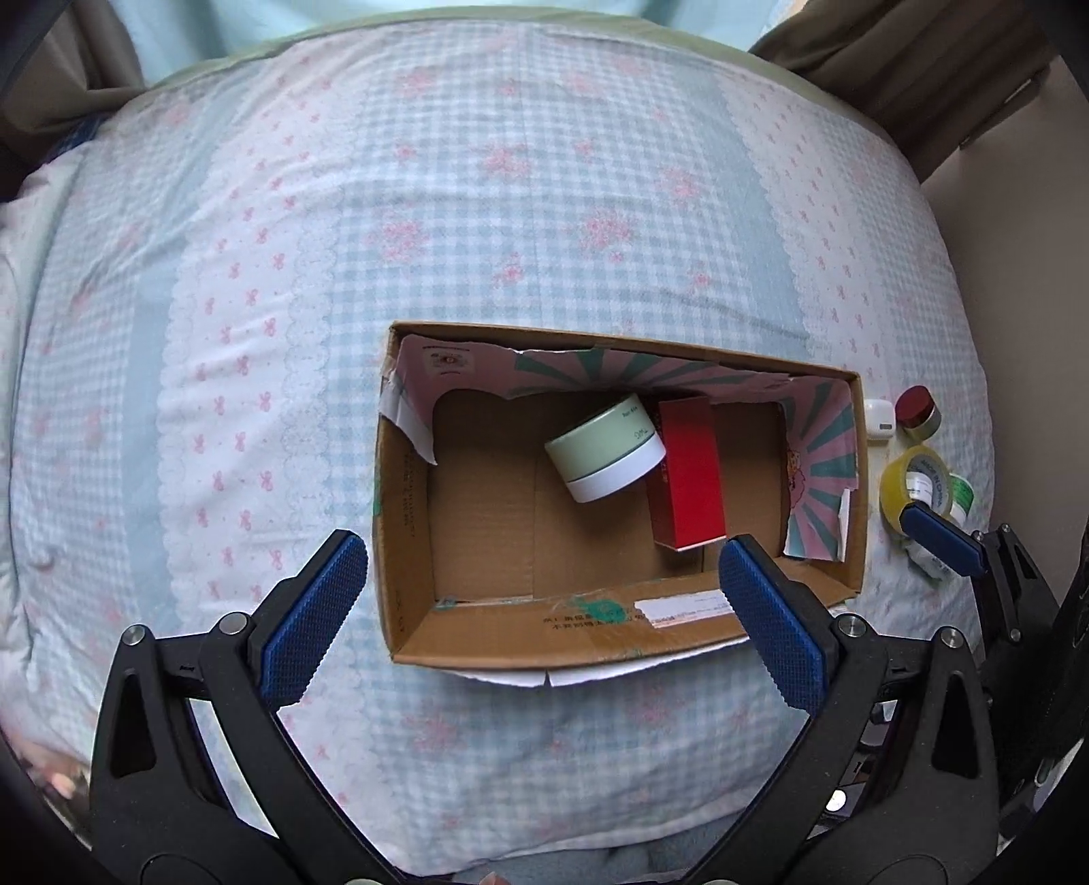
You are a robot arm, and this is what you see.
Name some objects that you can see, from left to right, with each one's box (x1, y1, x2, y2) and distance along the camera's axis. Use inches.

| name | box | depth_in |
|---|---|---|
| brown cardboard box | [374, 323, 868, 670] | 11.1 |
| red box | [645, 396, 726, 551] | 10.8 |
| small white case | [864, 399, 896, 442] | 13.4 |

